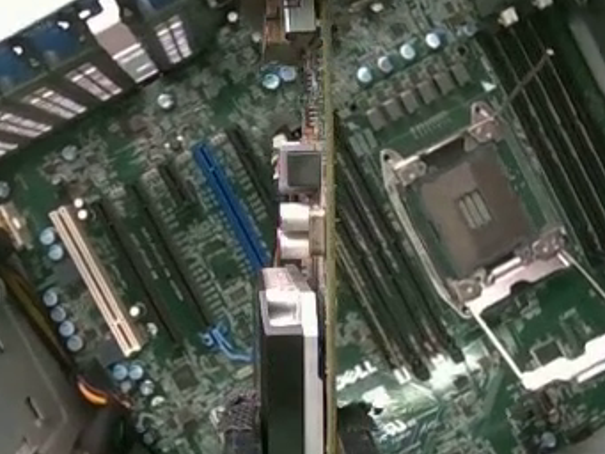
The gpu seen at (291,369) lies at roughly 134mm from the camera.
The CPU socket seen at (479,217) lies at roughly 389mm from the camera.
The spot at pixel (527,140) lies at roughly 389mm from the camera.
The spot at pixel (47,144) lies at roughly 368mm from the camera.
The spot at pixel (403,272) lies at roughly 385mm from the camera.
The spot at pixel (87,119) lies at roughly 369mm from the camera.
